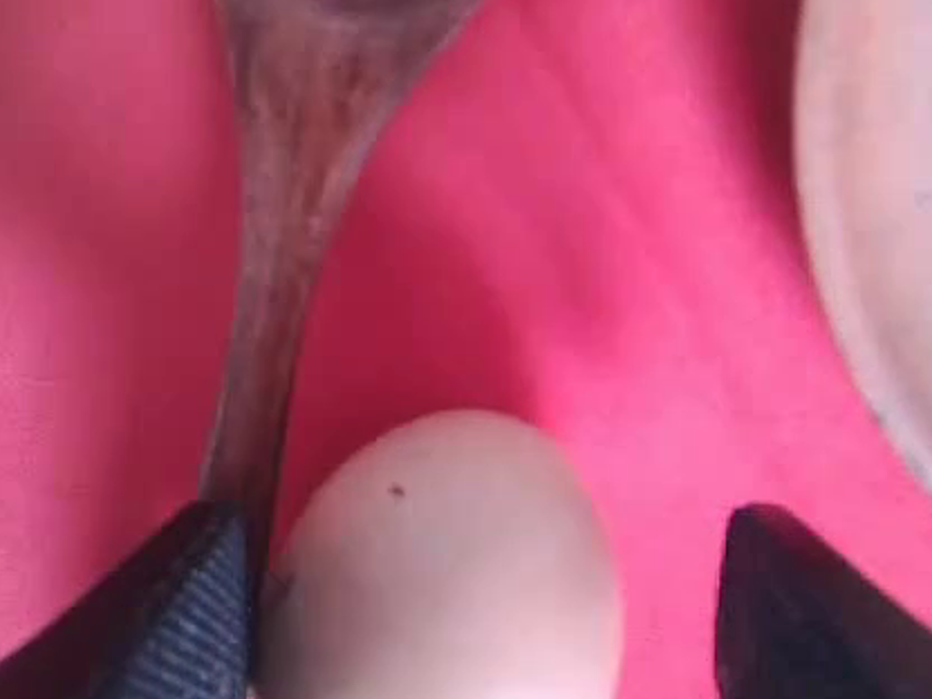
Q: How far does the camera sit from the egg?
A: 109mm
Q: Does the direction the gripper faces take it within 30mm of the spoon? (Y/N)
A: N
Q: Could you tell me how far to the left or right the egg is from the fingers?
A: left by 3mm
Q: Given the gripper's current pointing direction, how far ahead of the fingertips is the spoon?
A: 18mm
